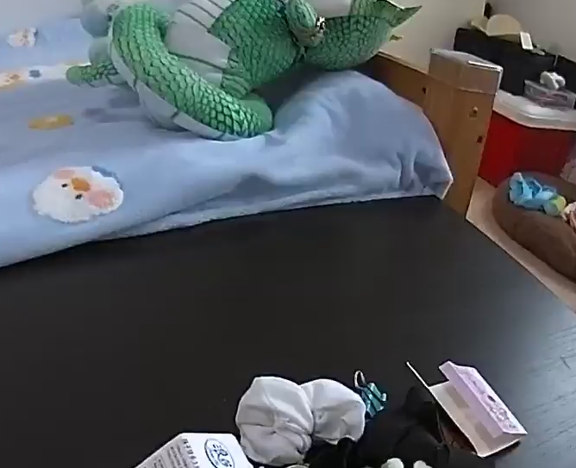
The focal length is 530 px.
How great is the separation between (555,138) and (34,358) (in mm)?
1692

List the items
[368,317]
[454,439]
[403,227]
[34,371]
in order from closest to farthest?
[454,439]
[34,371]
[368,317]
[403,227]

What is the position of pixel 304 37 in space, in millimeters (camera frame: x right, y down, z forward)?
(23, -228, 584)

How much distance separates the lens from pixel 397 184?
0.582m

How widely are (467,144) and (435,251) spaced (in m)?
0.177

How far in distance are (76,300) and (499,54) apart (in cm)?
159.7

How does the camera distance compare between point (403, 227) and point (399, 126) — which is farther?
point (399, 126)

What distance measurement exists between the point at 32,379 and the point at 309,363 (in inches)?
7.28

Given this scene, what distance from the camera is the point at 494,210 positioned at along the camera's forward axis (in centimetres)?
145.3

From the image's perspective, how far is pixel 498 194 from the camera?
1467mm

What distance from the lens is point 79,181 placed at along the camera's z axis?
46.5cm

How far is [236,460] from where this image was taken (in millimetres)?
228

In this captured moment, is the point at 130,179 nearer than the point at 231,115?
Yes

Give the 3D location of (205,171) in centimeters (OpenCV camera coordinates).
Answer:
(-7.5, -6.0, 49.1)

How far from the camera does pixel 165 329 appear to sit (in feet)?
1.184

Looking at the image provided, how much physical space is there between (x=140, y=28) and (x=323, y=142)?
23.5 centimetres

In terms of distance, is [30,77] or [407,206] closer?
[407,206]

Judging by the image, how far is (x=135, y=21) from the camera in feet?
1.792

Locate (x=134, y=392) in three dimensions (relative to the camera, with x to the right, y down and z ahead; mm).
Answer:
(-95, 96, 307)

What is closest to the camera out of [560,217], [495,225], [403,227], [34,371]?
[34,371]

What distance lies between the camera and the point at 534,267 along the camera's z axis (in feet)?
4.142

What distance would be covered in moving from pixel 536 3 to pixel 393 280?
1.698 meters

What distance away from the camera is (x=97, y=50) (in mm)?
632
